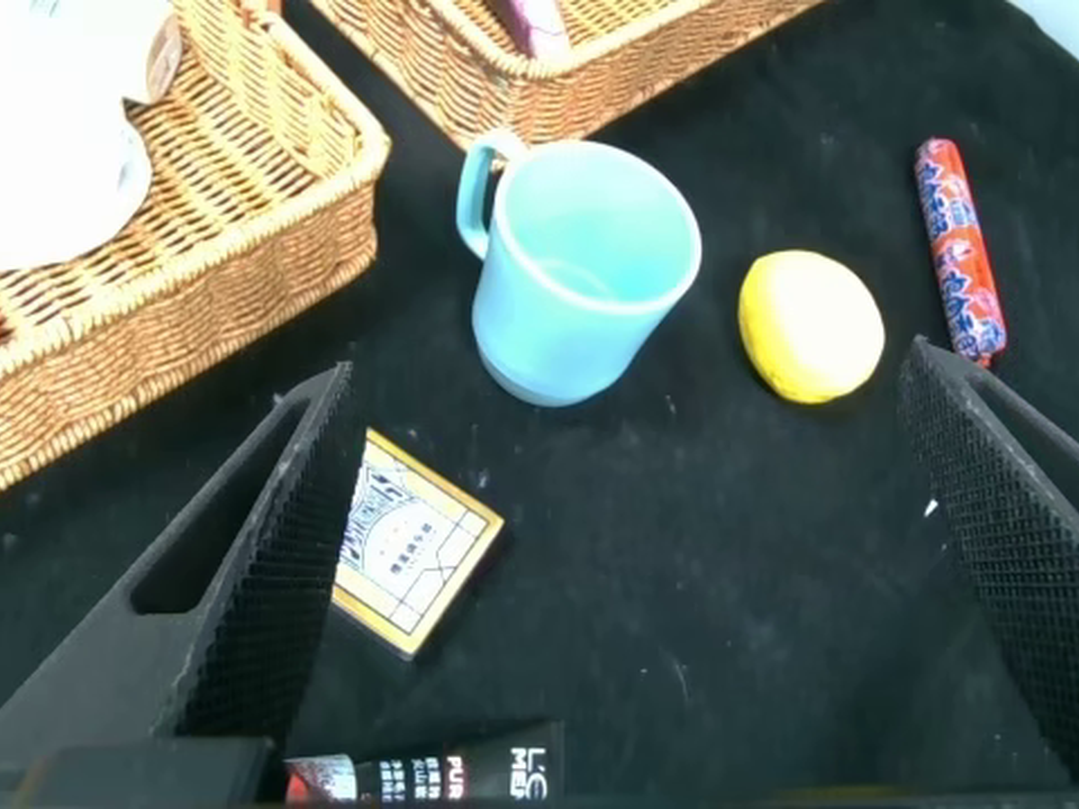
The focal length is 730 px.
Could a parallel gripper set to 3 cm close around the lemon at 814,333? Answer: No.
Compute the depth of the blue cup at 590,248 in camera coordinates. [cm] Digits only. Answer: 32.3
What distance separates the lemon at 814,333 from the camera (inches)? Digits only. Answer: 13.4
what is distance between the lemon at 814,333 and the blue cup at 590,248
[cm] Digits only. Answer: 11.4
